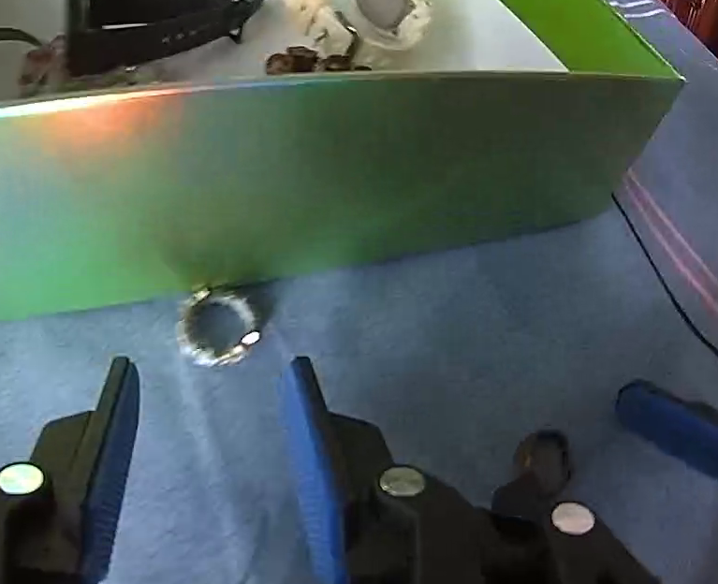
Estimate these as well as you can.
Prompt: Which is the far one, point (681, 430) or point (98, 129)?
Response: That's point (681, 430).

Prompt: the camera and point (220, 356) more than 31 centimetres apart? Write 1 for yes and 0 for no.
Response: 0

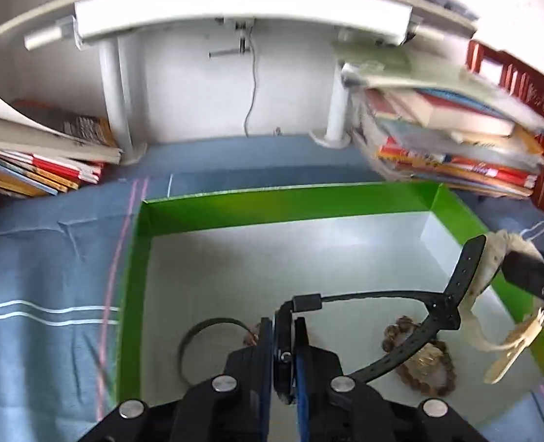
Prompt: Which is the far one, point (435, 165) or point (258, 293)?
Response: That's point (435, 165).

Prompt: the camera and point (96, 381) more than 41 centimetres apart? Write 1 for yes and 0 for no.
Response: 0

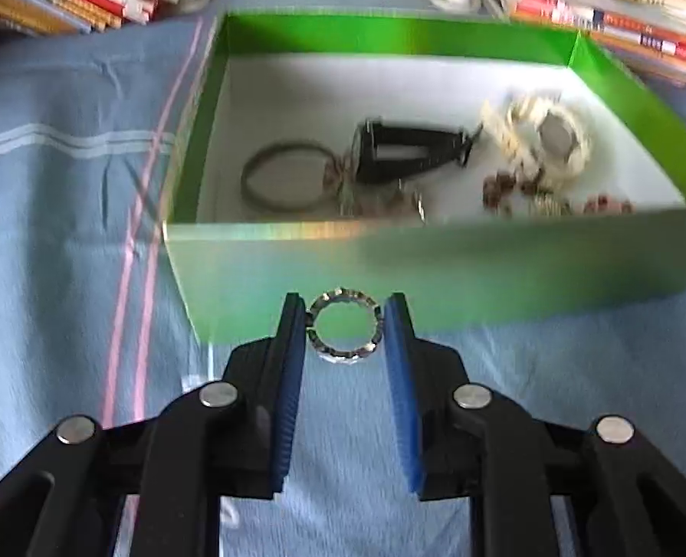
Prompt: Which is the far one, point (211, 93) or point (620, 81)?
Response: That's point (620, 81).

Prompt: the camera and point (485, 247) more than 40 centimetres apart? Write 1 for yes and 0 for no.
Response: 0

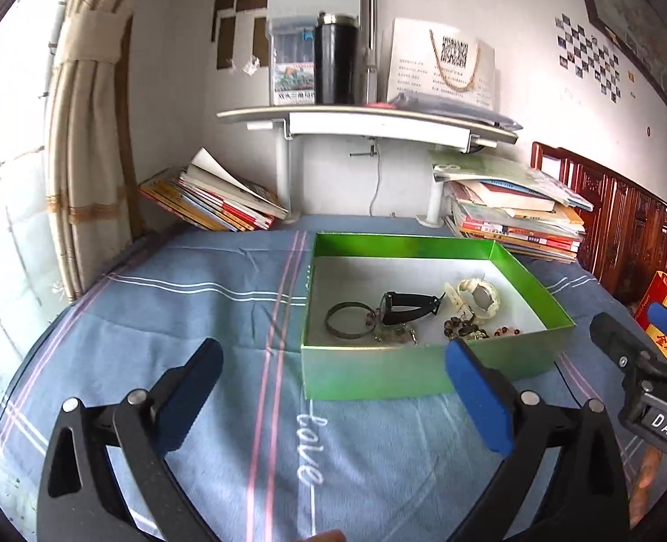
Prompt: Which is the far one, point (498, 388) or point (132, 193)?
Response: That's point (132, 193).

Prompt: the camera and point (123, 415) more than 10 centimetres apart? Write 1 for yes and 0 for no.
Response: 0

